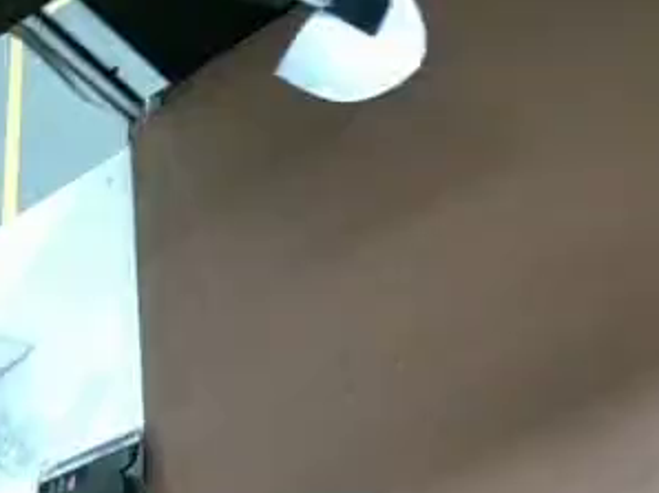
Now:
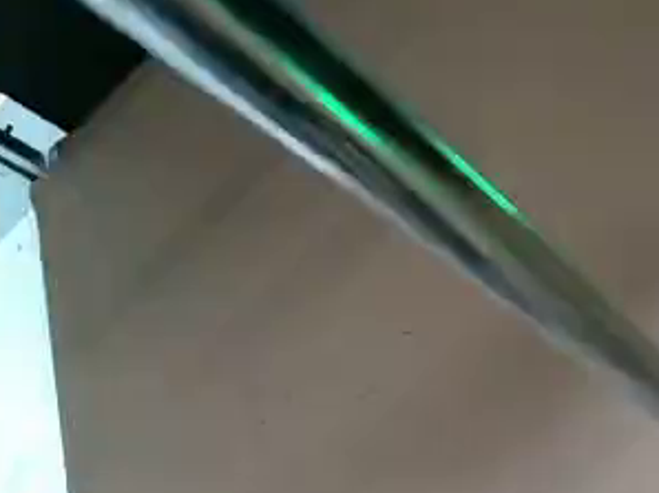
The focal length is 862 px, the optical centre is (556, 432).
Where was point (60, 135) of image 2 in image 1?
[164, 84]
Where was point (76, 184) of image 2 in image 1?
[177, 131]
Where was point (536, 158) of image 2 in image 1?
[639, 199]
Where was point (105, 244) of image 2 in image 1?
[202, 196]
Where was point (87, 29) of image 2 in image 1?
out of view
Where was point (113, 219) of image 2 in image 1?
[214, 175]
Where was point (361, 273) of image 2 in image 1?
[462, 270]
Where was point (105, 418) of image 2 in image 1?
[189, 358]
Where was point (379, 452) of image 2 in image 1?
[463, 431]
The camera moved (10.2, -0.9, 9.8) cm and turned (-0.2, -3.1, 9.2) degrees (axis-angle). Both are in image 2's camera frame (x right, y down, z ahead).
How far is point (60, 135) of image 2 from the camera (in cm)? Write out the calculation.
Match in image 1: (164, 84)
Lens distortion: small
Corrected for the turn = (164, 84) rotated by (0.2, 3.1, -9.2) degrees = (169, 151)
Shift in x = 169 − 60 = 109 px
Pixels from centre = 169 − 556 = -387 px
Depth = (focal length × move right − pixels from centre × move ahead) / shift = (862 × 10.2 − (-387) × 9.8) / 109 = (8792.4 − (-3792.6)) / 109 = 12585 / 109 = 115.5 cm
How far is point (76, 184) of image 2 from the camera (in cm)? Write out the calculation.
Match in image 1: (177, 131)
Lens distortion: small
Corrected for the turn = (177, 131) rotated by (0.2, 3.1, -9.2) degrees = (189, 194)
Shift in x = 189 − 76 = 113 px
Pixels from centre = 189 − 556 = -367 px
Depth = (focal length × move right − pixels from centre × move ahead) / shift = (862 × 10.2 − (-367) × 9.8) / 113 = (8792.4 − (-3596.6)) / 113 = 12389 / 113 = 109.6 cm
